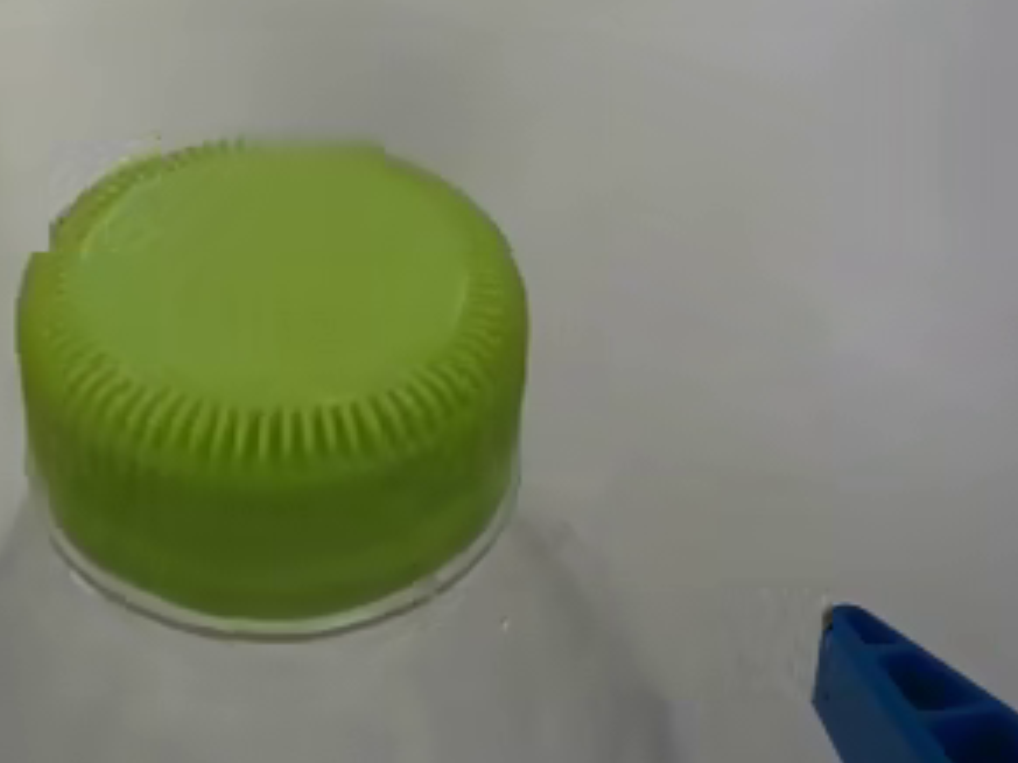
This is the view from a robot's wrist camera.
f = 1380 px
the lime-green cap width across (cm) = 2.9
